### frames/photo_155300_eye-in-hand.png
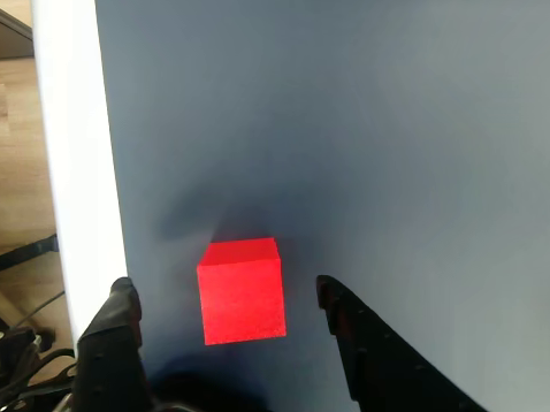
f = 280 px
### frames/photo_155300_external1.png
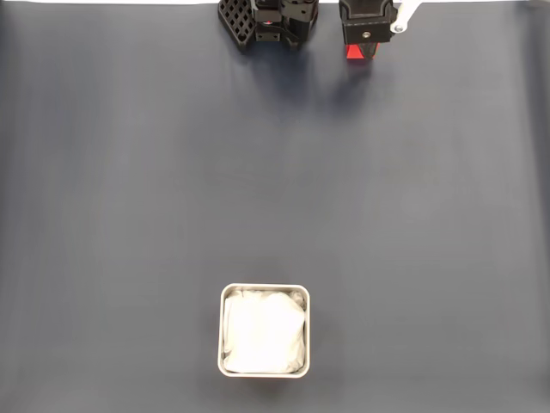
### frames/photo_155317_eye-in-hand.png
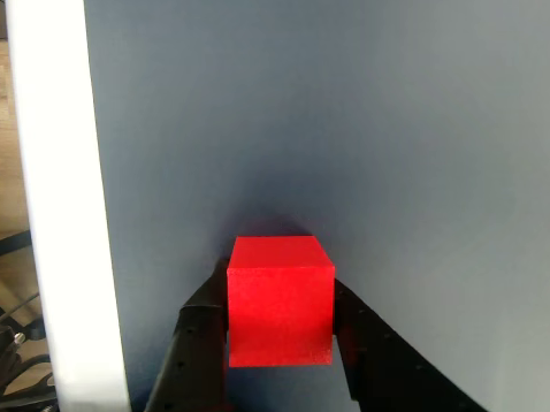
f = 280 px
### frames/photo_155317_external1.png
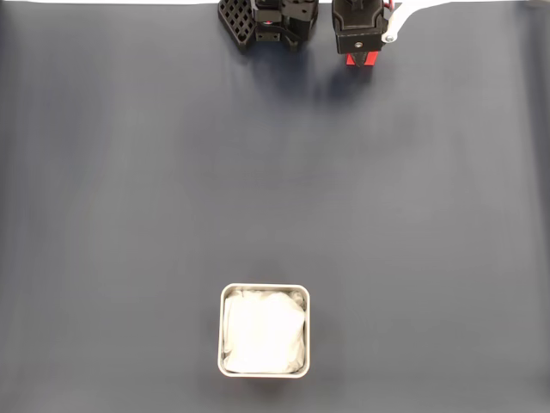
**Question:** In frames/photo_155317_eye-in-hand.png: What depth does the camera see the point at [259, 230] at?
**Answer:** Roughly 0.154 meters.

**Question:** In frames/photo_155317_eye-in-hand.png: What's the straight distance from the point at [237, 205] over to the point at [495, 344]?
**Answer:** Close to 0.165 meters.

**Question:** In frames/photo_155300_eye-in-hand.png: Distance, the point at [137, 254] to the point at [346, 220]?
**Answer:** I'd say 0.124 meters.

